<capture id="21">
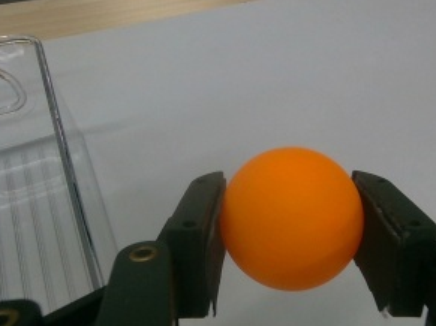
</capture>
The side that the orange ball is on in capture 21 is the right.
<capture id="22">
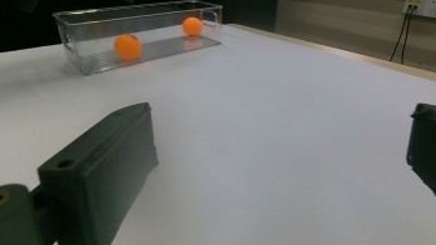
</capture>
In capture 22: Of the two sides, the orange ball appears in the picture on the left.
